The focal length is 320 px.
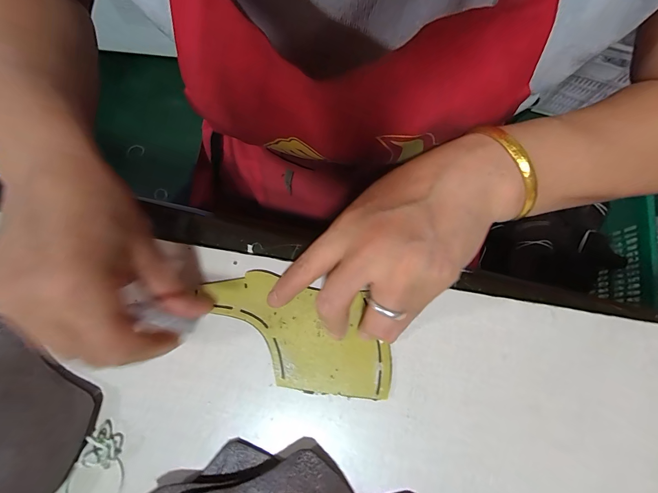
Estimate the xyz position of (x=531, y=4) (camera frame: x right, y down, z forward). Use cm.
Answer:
(8.9, -10.7, 14.1)

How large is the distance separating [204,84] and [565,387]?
1.042 ft

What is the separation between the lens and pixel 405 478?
0.693ft

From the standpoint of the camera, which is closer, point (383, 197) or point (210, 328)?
point (383, 197)

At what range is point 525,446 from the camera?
0.218 meters

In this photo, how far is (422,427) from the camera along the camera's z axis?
0.719 ft

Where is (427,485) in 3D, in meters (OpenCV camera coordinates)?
(0.065, 0.158, 0.212)

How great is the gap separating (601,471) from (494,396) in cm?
7.9

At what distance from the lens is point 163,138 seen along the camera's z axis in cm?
104.4

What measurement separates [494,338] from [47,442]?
1.027 ft

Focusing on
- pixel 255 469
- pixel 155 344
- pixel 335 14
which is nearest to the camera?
pixel 335 14

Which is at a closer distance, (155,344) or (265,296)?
(155,344)

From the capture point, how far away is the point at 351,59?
0.177 m

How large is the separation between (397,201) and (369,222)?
20 millimetres

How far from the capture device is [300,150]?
210 mm

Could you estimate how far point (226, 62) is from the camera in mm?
173

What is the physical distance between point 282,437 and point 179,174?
1081mm

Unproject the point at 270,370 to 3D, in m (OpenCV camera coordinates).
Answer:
(-0.042, 0.087, 0.226)

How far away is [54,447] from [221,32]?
0.274m

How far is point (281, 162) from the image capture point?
1.045 ft

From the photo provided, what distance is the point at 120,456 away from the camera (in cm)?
21.1

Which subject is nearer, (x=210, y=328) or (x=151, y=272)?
(x=151, y=272)

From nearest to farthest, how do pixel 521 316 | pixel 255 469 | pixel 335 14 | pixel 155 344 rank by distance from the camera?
1. pixel 335 14
2. pixel 155 344
3. pixel 255 469
4. pixel 521 316
